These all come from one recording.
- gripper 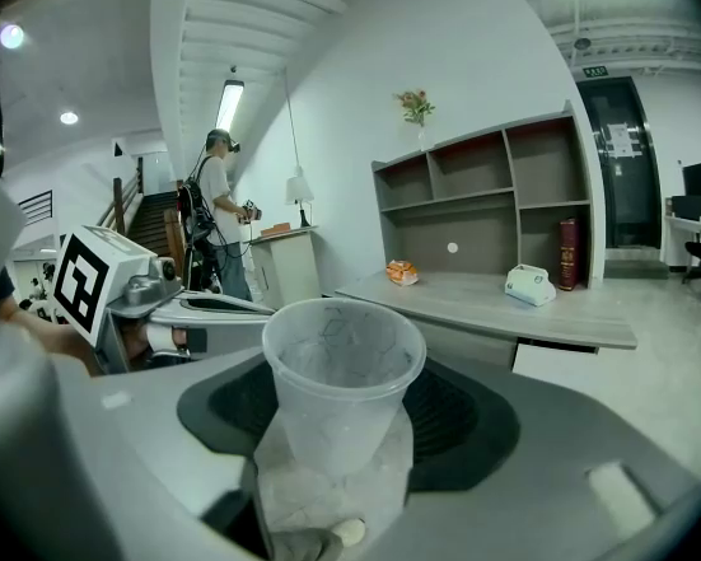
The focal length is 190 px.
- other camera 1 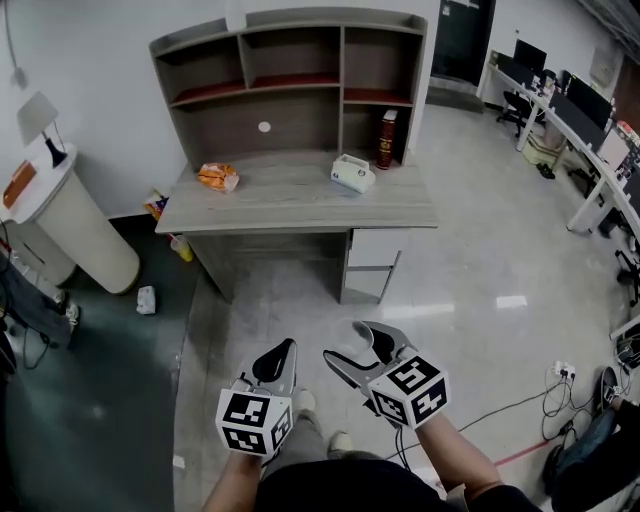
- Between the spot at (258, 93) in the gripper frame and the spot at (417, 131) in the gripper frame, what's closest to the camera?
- the spot at (417, 131) in the gripper frame
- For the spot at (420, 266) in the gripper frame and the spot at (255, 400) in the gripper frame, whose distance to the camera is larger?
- the spot at (420, 266) in the gripper frame
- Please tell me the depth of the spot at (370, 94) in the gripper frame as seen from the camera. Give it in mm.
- approximately 849 mm
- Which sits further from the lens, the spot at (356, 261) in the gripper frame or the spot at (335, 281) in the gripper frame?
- the spot at (335, 281) in the gripper frame
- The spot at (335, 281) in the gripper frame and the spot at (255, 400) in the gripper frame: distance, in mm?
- approximately 1667 mm
